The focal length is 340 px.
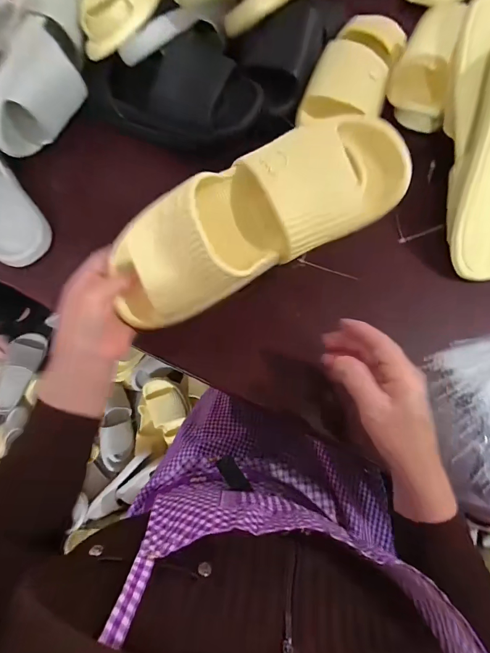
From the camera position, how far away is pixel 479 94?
15.00 inches

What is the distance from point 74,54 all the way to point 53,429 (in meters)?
0.529

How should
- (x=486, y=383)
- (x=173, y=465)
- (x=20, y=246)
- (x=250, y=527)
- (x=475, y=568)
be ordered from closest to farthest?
(x=250, y=527) < (x=475, y=568) < (x=486, y=383) < (x=20, y=246) < (x=173, y=465)

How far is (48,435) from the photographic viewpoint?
0.326m

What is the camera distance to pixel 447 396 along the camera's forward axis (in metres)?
0.392

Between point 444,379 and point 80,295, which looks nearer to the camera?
point 80,295

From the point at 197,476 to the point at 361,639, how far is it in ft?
1.034

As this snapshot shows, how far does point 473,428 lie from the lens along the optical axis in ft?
1.237

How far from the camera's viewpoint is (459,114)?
39.5cm

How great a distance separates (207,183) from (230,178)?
0.87 inches

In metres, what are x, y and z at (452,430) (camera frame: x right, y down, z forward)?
(0.231, 0.116, 0.383)

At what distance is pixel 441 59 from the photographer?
1.458 ft

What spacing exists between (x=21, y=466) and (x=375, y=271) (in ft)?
1.492

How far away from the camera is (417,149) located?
0.490m

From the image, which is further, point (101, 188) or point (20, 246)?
point (101, 188)

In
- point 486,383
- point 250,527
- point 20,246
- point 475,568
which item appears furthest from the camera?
point 20,246

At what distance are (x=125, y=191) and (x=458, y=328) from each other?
521 mm

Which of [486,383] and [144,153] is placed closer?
[486,383]

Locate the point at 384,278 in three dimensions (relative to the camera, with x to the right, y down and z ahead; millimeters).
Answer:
(188, -65, 463)

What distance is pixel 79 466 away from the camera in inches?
13.64

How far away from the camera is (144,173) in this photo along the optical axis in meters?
0.544

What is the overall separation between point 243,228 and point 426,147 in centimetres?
34.1

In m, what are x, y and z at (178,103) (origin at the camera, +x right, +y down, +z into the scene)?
(-0.088, -0.295, 0.457)
